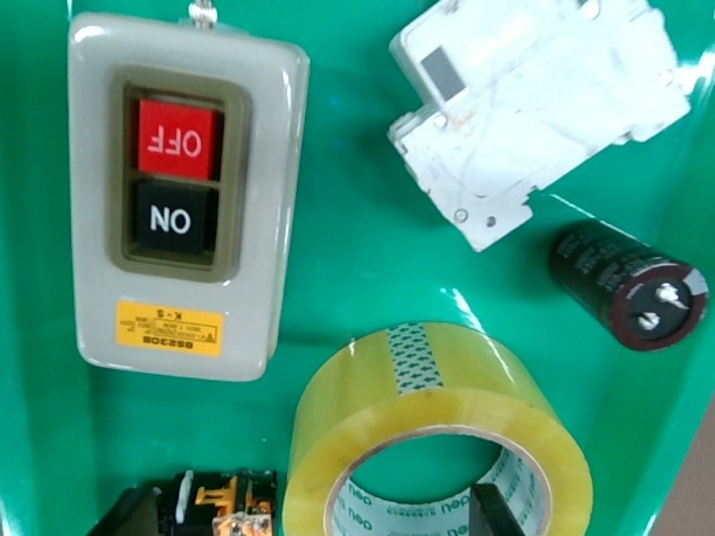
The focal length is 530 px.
- How far does the camera sit from the white plastic block located at x=537, y=88 (centimeters)?
- around 14.7 centimetres
- Operator question: is the dark capacitor located at x=629, y=287 on the right of the gripper? True or false?
- true
- Seen from my wrist camera, is the dark capacitor located at x=629, y=287 above or below my line, and how far (centimeters)?
- up 6.5 centimetres
- what sideways move puts the gripper in line with the white plastic block located at x=537, y=88 (centimeters)?
- right 6.3 centimetres
- Depth reading at the dark capacitor located at x=629, y=287 (centimeters)?
- around 15.6 centimetres
- Up or down, going by the wrist camera, to point the end effector at the white plastic block located at x=537, y=88?
- up
